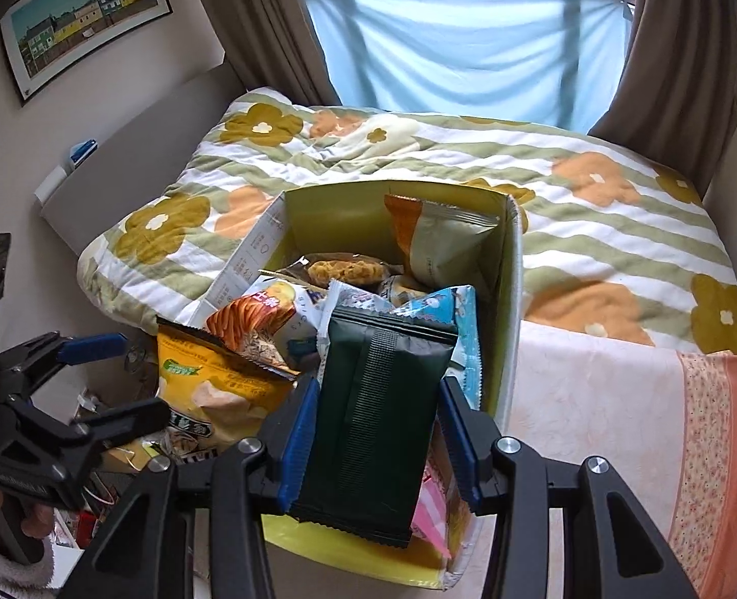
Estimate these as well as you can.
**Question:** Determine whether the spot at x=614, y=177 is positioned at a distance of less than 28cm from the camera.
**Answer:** no

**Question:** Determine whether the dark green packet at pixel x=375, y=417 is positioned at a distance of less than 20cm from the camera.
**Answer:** yes

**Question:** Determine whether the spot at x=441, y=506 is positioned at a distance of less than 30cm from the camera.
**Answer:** yes

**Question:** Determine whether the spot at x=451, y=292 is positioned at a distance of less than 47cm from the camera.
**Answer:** yes

